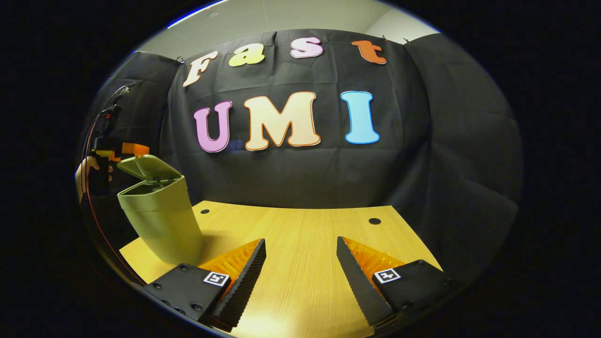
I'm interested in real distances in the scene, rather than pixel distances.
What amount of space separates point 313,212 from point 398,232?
40.9 cm

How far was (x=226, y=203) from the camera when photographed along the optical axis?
2.644 ft

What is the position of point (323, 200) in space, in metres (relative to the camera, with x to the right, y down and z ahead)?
(0.117, 0.161, 0.746)

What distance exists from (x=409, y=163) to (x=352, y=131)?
373 mm

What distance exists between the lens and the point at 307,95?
65.8 cm

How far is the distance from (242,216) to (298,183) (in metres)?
0.34

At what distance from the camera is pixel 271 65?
631mm

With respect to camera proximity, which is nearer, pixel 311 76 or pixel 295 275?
pixel 295 275

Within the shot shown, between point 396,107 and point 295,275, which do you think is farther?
point 396,107

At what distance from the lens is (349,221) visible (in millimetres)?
597

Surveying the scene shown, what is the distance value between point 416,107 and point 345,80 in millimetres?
445

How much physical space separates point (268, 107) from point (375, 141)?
56.6cm

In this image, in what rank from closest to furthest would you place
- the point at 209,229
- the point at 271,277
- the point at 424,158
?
the point at 271,277
the point at 209,229
the point at 424,158

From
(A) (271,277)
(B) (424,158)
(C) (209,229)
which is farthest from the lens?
(B) (424,158)

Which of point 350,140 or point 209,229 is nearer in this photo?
point 209,229

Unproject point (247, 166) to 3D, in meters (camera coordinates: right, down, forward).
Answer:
(-0.276, -0.038, 0.751)

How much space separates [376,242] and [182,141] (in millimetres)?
1227

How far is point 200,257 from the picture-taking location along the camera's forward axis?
1.130ft

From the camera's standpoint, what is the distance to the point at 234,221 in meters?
0.61

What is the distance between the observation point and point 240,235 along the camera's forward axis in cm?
50.5

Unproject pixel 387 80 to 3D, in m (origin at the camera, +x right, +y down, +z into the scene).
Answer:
(0.490, -0.588, 0.579)

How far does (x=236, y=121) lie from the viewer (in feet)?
2.32

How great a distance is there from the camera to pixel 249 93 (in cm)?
67.3
